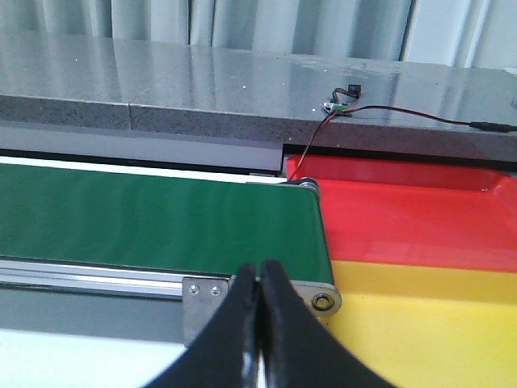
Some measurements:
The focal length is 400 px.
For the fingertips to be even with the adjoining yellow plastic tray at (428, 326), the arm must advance 184 millimetres.
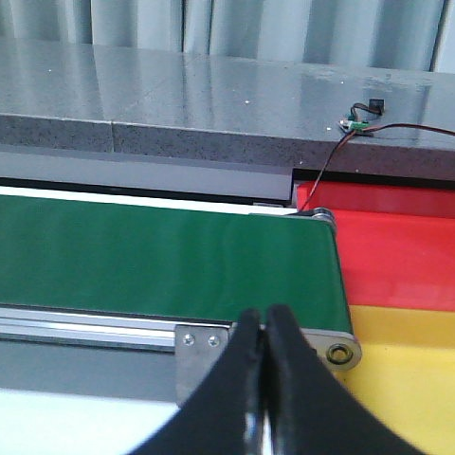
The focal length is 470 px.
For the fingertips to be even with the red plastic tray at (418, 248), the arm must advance 383 millimetres.
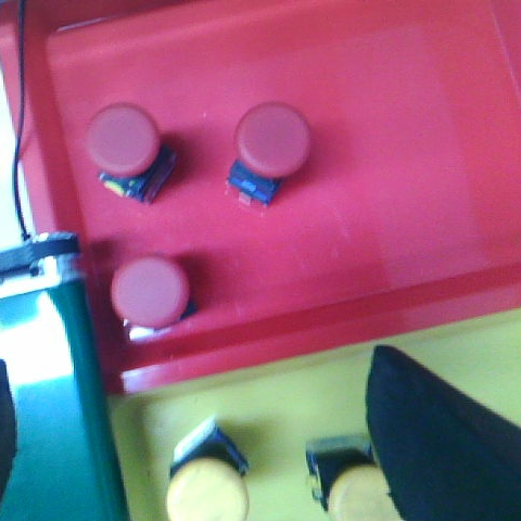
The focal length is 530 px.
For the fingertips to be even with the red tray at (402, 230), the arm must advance 217 millimetres.
